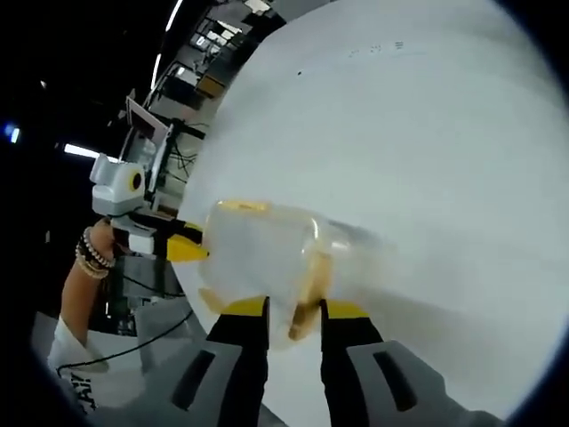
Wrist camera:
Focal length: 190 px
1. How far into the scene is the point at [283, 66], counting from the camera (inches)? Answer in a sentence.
From the lens, the point at [283, 66] is about 15.1 in away.
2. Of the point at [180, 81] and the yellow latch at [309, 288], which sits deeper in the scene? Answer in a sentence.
In terms of distance to the camera, between the point at [180, 81] and the yellow latch at [309, 288] the larger belongs to the point at [180, 81].
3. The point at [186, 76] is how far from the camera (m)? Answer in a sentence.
The point at [186, 76] has a depth from the camera of 3.288 m.
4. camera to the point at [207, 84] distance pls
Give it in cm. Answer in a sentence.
Along the camera's viewing axis, the point at [207, 84] is 340.8 cm out.
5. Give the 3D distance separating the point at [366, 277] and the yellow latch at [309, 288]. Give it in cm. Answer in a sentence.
distance from the point at [366, 277] to the yellow latch at [309, 288] is roughly 7.2 cm
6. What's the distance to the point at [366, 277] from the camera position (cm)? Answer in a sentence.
The point at [366, 277] has a depth from the camera of 15.6 cm.
